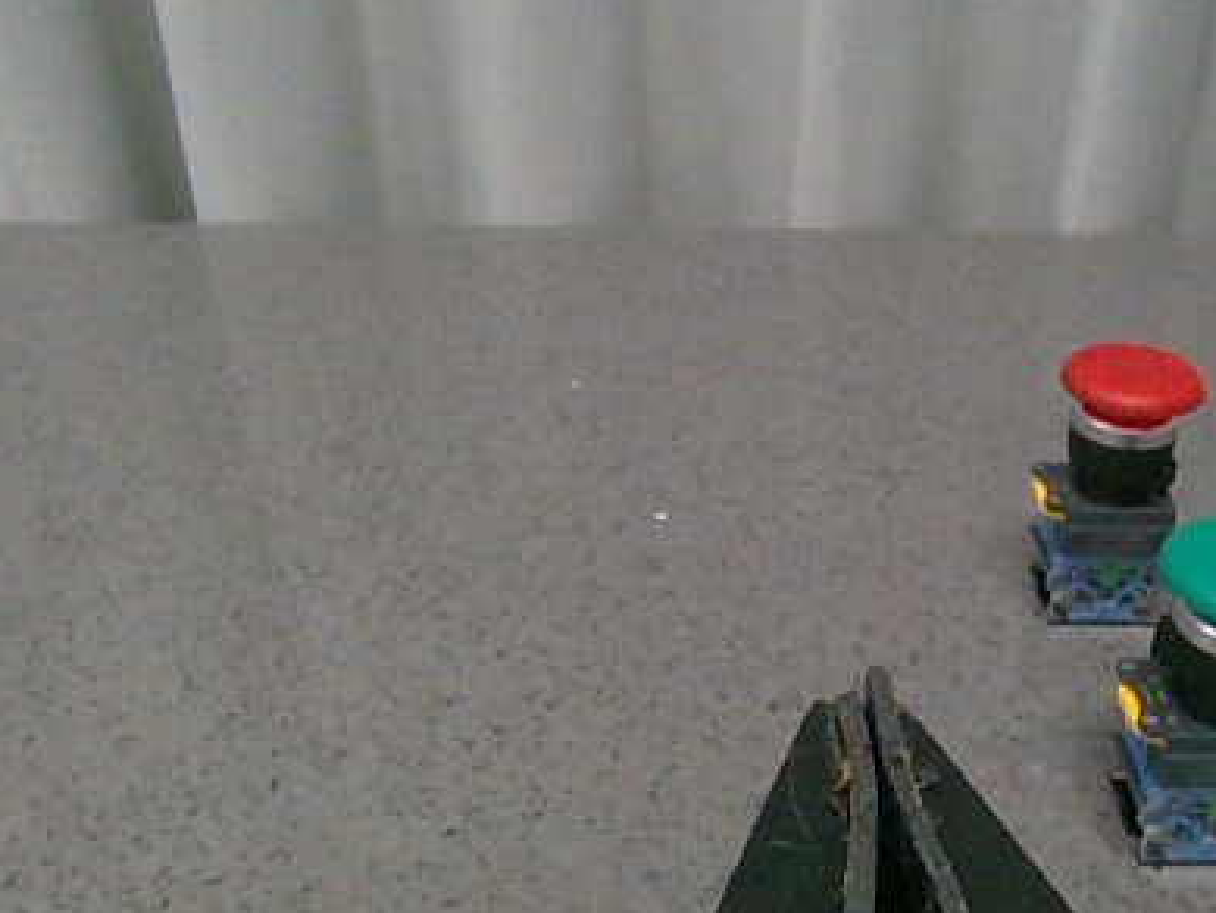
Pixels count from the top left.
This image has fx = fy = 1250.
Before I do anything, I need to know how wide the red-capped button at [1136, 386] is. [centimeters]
3.7 centimeters
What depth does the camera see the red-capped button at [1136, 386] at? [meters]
0.336 meters
